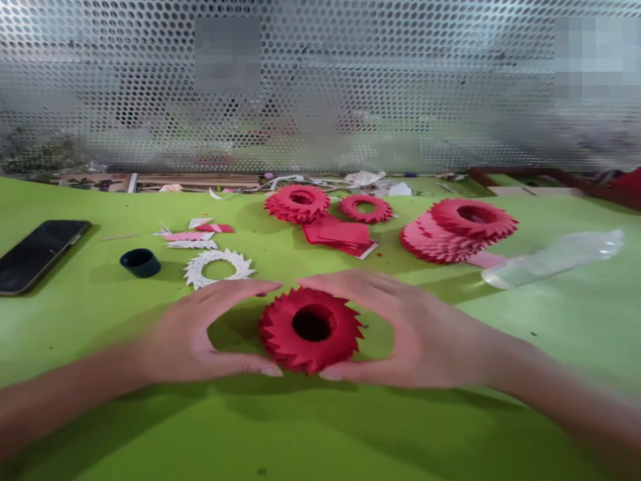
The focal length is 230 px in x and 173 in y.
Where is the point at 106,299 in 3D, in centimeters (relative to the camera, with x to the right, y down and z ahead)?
(-25.5, 9.5, 21.9)

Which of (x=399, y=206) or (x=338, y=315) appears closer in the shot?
(x=338, y=315)

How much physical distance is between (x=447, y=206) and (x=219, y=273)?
1.092ft

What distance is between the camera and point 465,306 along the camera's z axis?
0.34 m

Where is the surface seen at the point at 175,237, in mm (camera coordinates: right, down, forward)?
(-231, -6, 316)

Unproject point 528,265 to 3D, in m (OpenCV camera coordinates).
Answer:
(0.240, 0.039, 0.345)

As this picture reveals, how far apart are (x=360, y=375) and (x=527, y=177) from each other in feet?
2.68

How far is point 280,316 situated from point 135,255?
0.696ft

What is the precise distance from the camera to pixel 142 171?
42.5 cm

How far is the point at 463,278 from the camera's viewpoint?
0.38m

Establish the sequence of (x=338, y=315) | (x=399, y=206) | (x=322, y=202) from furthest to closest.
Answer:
(x=399, y=206) → (x=322, y=202) → (x=338, y=315)

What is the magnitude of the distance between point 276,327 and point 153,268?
19.5 centimetres

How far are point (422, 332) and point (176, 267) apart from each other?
287 millimetres

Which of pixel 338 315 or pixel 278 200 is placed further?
pixel 278 200

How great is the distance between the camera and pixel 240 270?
29.5cm

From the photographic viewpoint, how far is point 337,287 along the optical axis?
0.18 m

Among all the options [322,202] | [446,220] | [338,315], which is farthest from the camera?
[322,202]

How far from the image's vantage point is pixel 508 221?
35.2 cm

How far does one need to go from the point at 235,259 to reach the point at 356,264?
177mm

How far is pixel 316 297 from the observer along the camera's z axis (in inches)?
8.85

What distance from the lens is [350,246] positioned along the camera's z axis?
371mm

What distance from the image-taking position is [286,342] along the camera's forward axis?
0.620ft
